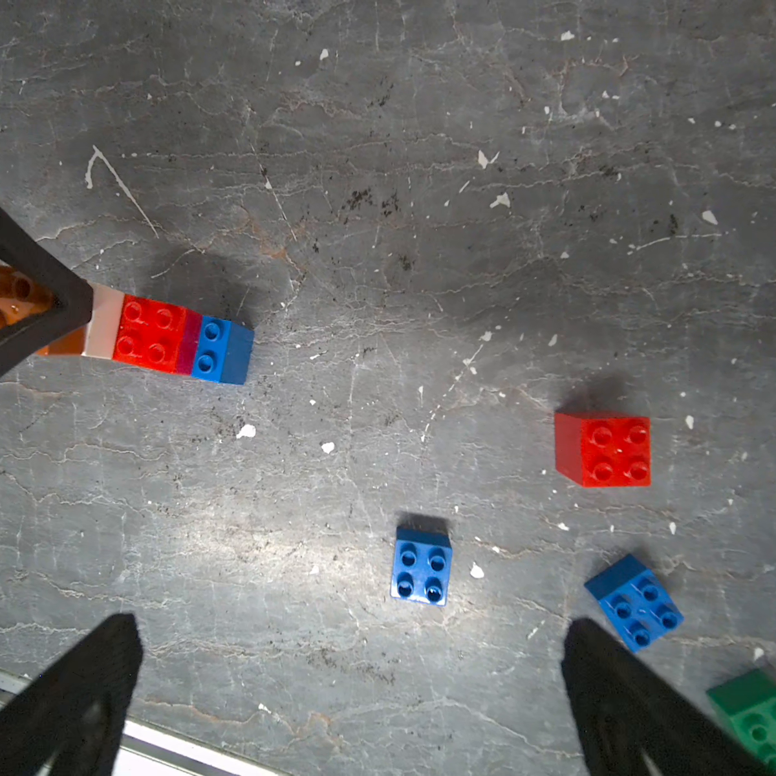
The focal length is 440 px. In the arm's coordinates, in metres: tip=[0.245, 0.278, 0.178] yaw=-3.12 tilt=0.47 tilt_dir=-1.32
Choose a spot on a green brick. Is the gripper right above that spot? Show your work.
Green brick: at (761, 718)
Spot straight below the gripper: (392, 478)
Offset right in the image ≈ 0.196 m
Offset up in the image ≈ -0.108 m
Image right, in the arm's axes = (cos(yaw), sin(yaw)) = (cos(-3.12), sin(-3.12)) = (-1.000, -0.022)
Image up, in the arm's axes = (-sin(yaw), cos(yaw)) = (0.022, -1.000)
Move = offset right × image right + offset up × image up = 0.196 × (-1.000, -0.022) + (-0.108) × (0.022, -1.000) = (-0.198, 0.104) m
New position = tip + move = (0.245, 0.278) + (-0.198, 0.104) = (0.047, 0.382) m
Distance to move = √((-0.198)² + 0.104²) = 0.224 m
Lined up (within 0.02 m)? 0.224 ≥ 0.02, so no
